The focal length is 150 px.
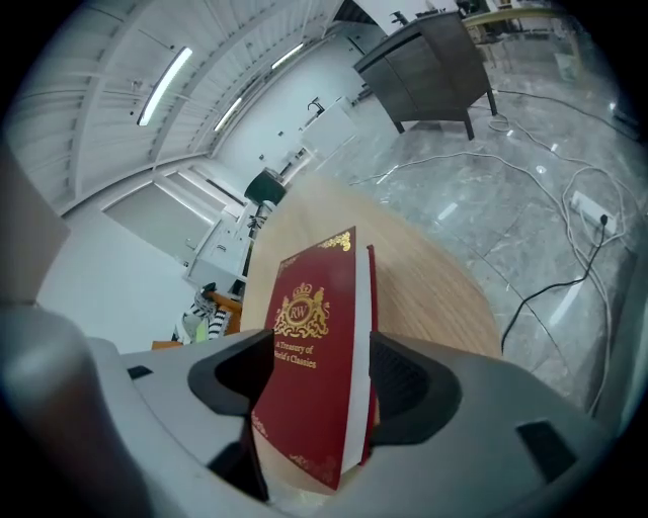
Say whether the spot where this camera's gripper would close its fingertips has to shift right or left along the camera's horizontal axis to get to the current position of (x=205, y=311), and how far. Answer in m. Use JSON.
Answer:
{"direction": "left", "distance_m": 1.078}

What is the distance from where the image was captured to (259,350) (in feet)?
0.234

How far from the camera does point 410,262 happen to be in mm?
184

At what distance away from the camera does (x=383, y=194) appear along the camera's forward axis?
953mm

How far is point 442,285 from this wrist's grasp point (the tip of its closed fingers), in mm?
153

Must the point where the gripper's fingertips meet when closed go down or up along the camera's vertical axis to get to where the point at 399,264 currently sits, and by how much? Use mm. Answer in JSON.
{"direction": "up", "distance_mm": 43}

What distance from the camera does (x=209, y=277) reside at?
1.704 meters

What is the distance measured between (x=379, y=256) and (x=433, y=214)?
65.4 cm

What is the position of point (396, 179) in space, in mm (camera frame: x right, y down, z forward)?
(523, -538, 927)

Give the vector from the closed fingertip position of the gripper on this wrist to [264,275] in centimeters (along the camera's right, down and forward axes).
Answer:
(-17.2, 0.6, 36.4)

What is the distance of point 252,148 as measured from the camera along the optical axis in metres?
4.432

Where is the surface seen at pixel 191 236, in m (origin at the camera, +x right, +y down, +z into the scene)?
(-2.360, -0.385, 2.299)

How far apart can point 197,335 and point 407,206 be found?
1.901 metres

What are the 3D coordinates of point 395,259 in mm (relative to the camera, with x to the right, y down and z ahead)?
(104, 3, 200)

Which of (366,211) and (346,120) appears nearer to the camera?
(366,211)

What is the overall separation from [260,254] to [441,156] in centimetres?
120.4

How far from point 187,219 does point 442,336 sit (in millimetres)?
3694

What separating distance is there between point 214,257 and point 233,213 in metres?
2.634

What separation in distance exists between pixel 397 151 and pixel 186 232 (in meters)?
3.351

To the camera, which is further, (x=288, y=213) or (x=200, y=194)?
(x=200, y=194)

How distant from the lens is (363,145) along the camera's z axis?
157.2cm

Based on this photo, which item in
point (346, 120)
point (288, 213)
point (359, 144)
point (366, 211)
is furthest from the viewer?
point (346, 120)

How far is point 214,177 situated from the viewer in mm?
3821

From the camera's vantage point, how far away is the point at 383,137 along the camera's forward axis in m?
1.346

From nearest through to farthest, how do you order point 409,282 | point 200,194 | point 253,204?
point 409,282 → point 200,194 → point 253,204

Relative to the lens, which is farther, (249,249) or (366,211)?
(249,249)

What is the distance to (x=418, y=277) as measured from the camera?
0.555ft
